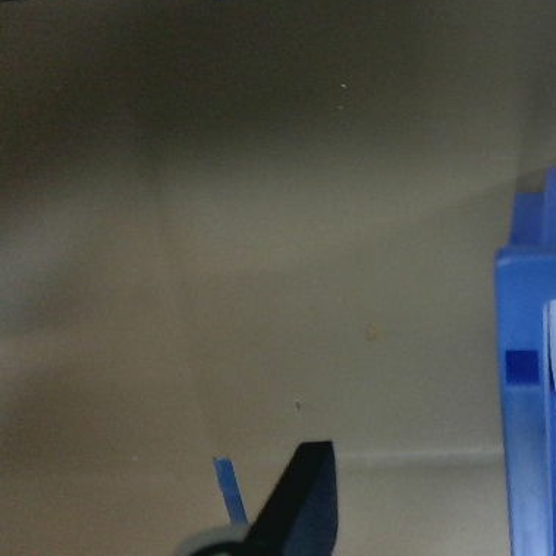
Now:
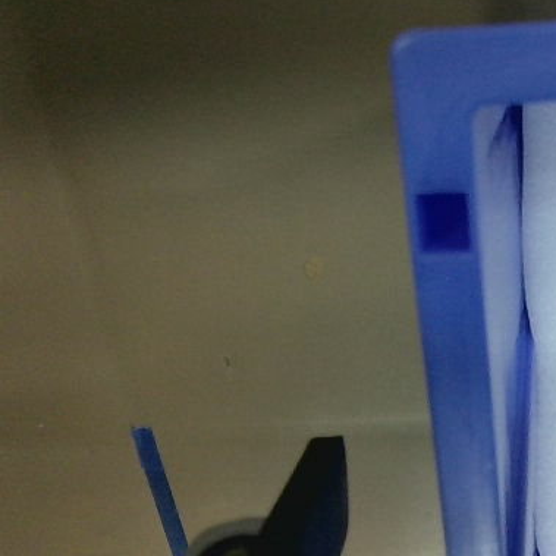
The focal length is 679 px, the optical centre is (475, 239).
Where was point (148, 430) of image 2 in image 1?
[228, 460]
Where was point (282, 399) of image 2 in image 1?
[343, 436]
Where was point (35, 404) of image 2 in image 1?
[132, 440]
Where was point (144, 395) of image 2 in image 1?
[226, 432]
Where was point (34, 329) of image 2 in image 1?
[135, 379]
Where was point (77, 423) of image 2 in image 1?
[167, 455]
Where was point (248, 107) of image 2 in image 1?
[324, 206]
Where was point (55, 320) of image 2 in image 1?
[153, 372]
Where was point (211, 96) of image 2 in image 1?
[294, 197]
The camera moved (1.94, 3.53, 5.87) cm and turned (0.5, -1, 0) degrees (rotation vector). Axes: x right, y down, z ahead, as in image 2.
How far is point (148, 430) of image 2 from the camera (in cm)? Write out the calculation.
In image 1: (228, 460)
Lens distortion: small
With the camera's turn undone = (228, 460) rotated by (-0.5, 1, 0) degrees = (241, 465)
Disparity in x = 241 - 148 = 93 px
Pixels from centre = 241 - 475 = -234 px
Depth = (focal length * move right - pixels from centre * move ahead) / disparity = (679 * 1.94 - (-234) * 5.87) / 93 = (1317.26 - (-1373.58)) / 93 = 2690.84 / 93 = 28.9 cm
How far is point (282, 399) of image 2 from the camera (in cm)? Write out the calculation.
In image 1: (343, 436)
Lens distortion: small
With the camera's turn undone = (343, 436) rotated by (-0.5, 1, 0) degrees = (355, 442)
Disparity in x = 355 - 282 = 73 px
Pixels from centre = 355 - 475 = -120 px
Depth = (focal length * move right - pixels from centre * move ahead) / disparity = (679 * 1.94 - (-120) * 5.87) / 73 = (1317.26 - (-704.4)) / 73 = 2021.66 / 73 = 27.7 cm
